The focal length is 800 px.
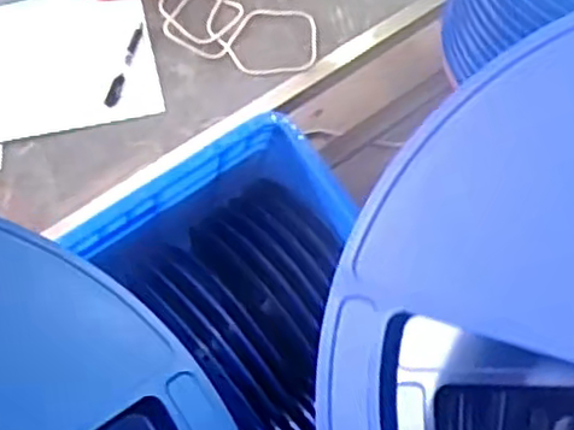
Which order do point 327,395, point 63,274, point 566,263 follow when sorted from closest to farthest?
1. point 566,263
2. point 327,395
3. point 63,274

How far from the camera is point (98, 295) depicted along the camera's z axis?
39.3cm

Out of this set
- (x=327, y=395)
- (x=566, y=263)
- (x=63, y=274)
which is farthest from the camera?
(x=63, y=274)

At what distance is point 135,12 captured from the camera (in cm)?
107.2

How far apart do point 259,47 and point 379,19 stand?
172 mm

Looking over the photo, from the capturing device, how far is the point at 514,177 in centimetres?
32.6

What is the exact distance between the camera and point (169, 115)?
1013 mm

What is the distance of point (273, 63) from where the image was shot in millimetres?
1054

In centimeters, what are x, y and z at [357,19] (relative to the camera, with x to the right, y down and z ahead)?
(9.6, -26.6, 109.1)

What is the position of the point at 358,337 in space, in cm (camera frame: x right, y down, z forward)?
(3.1, 5.4, 34.9)

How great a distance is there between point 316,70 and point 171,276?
13.15 inches

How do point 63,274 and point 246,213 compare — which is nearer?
point 63,274

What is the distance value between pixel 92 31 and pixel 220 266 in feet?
1.180

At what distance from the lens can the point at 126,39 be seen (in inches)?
41.48

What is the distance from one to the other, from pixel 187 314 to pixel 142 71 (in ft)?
1.076

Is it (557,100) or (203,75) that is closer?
(557,100)

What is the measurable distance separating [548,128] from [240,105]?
71.9cm

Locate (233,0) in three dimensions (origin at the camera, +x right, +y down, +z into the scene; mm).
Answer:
(-73, -292, 1091)

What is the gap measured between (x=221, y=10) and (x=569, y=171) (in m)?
0.834

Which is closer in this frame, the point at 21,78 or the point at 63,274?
the point at 63,274

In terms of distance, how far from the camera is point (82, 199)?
972mm

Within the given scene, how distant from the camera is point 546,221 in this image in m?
0.319

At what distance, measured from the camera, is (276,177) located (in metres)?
1.038
